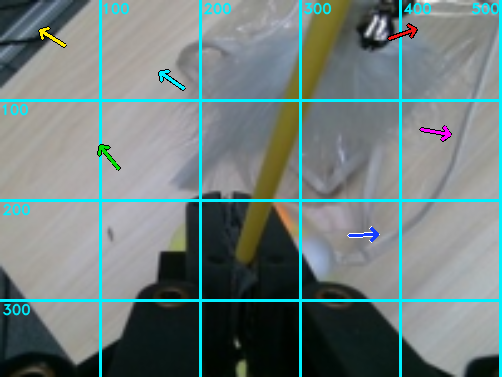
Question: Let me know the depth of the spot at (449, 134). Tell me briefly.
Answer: 426 millimeters or so.

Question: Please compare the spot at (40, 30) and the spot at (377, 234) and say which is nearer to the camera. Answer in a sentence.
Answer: The spot at (377, 234) is nearer the lens.

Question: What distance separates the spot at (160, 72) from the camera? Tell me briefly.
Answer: 455 millimeters or so.

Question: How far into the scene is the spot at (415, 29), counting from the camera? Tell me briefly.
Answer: 450 millimeters from the camera.

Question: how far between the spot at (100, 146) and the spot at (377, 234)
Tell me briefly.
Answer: Looks like 287 millimeters.

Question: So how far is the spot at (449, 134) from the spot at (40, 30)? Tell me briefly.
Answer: About 1160 millimeters, straight-line.

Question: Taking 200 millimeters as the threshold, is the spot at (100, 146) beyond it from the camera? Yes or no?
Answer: Yes.

